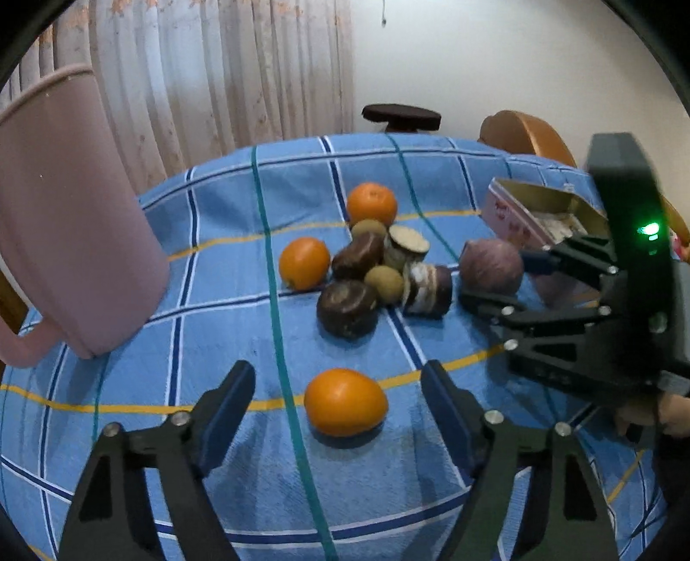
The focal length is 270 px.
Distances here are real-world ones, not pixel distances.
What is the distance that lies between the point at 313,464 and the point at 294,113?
1658 mm

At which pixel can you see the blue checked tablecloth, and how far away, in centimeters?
(215, 276), 20.5 centimeters

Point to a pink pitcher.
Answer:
(64,225)

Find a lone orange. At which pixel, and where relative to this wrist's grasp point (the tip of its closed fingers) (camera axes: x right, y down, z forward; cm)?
(345, 401), offset (0.4, 1.2, -2.1)

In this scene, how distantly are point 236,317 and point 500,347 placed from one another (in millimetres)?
186

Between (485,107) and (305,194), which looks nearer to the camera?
(305,194)

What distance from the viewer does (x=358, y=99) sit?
76.21 inches

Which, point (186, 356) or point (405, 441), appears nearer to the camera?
point (405, 441)

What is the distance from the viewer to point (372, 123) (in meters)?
2.075

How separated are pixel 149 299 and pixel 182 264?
2.09 inches

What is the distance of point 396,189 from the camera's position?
0.258 m

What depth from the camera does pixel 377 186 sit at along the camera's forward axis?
22.8 centimetres

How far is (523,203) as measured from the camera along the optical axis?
0.264 m

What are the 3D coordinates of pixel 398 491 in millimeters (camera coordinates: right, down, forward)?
(30, 97, 101)

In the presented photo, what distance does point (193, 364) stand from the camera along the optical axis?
0.151 metres

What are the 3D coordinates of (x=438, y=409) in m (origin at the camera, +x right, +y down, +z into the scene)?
(0.039, 0.044, 0.090)

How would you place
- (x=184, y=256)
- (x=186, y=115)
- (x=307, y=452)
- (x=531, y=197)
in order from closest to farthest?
(x=307, y=452), (x=184, y=256), (x=531, y=197), (x=186, y=115)

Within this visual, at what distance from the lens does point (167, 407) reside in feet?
0.420

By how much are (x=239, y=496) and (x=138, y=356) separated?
12.8cm

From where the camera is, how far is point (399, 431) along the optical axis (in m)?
0.125
